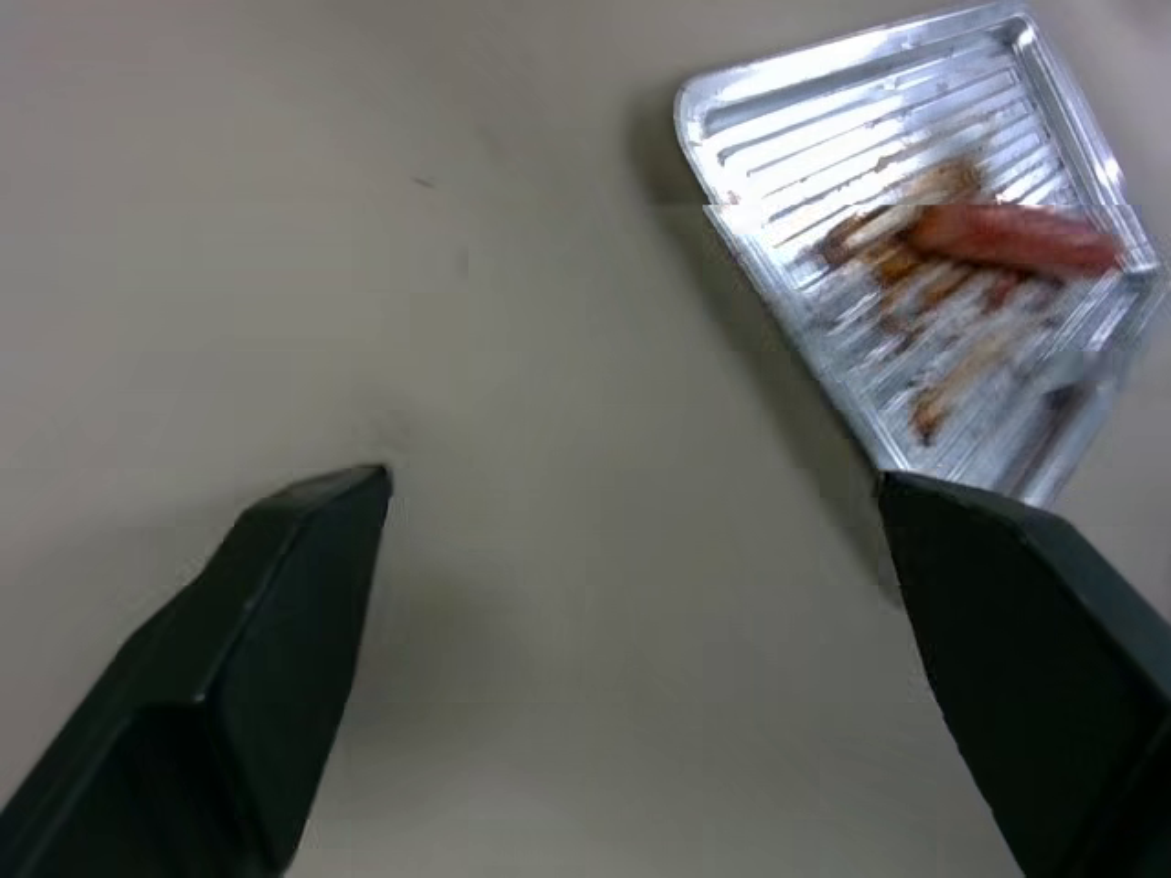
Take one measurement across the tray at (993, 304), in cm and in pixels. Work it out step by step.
Actual size ~ 15.6 cm
Edges: (822, 44), (1086, 446)
Size in pixels = sqrt((1086 - 822)**2 + (446 - 44)**2) = 481 px
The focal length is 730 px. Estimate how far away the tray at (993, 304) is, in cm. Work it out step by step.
Depth = focal length * actual size / size in pixels = 730 * 15.6 / 481 = 23.7 cm
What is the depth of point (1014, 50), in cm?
28.8
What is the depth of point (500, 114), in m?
0.16
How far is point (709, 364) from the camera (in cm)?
17.3
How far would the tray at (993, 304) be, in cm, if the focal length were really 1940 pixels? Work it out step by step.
Depth = focal length * actual size / size in pixels = 1940 * 15.6 / 481 = 62.9 cm
